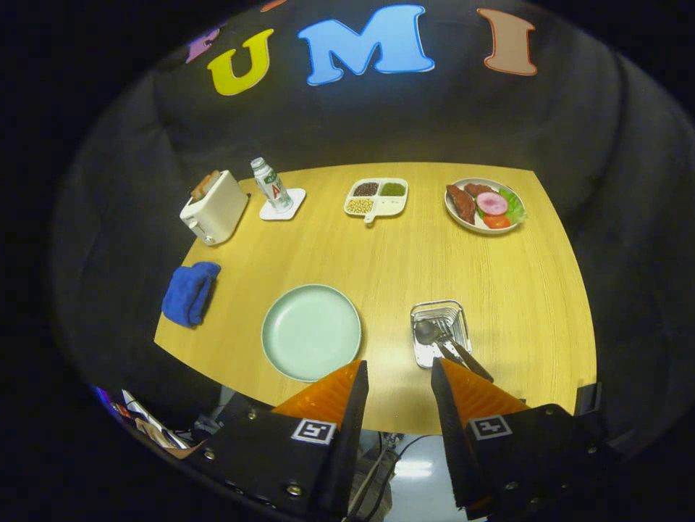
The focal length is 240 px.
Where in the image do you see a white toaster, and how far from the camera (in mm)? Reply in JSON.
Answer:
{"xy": [214, 208], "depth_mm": 624}

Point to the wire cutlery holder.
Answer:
(439, 332)

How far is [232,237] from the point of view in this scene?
0.713 m

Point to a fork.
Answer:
[463, 355]

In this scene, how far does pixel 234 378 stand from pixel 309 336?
0.724ft

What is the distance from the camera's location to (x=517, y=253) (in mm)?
402

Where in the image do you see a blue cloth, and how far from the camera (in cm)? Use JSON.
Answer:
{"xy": [190, 292], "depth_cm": 51.4}

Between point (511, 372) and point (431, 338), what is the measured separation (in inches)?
6.17

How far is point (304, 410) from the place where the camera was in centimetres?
8.2

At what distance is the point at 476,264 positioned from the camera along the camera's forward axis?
418 millimetres

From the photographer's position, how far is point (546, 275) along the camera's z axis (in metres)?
0.349

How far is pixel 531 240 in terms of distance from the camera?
1.335 ft

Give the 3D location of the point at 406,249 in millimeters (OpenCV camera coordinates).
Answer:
(123, -28, 489)

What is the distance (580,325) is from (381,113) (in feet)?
2.577

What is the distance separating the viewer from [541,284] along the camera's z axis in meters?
0.343

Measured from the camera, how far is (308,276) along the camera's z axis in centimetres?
51.7

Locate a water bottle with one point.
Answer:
(270, 185)

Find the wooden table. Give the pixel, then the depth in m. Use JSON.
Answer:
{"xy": [394, 254], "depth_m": 0.490}

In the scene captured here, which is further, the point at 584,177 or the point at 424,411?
the point at 584,177

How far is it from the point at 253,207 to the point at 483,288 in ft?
2.508

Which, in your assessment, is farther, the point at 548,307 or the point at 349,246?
the point at 349,246

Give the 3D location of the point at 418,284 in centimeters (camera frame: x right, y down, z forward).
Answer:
(13.3, 5.1, 43.0)
